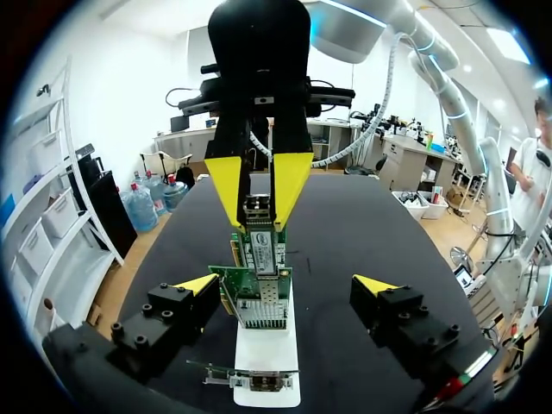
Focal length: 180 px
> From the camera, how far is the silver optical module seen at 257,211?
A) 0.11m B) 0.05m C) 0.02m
A
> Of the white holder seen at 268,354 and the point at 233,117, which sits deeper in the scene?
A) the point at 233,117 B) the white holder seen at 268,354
B
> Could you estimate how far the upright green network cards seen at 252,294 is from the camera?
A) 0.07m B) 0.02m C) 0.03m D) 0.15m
D
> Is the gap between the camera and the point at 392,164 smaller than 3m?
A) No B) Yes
B
